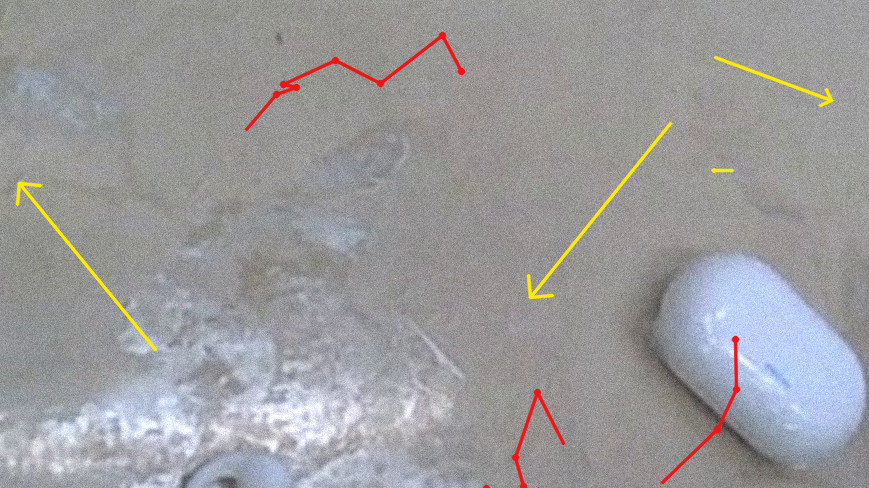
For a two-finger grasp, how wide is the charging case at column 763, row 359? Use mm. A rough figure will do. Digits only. 38
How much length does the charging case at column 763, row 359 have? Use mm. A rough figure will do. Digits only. 65
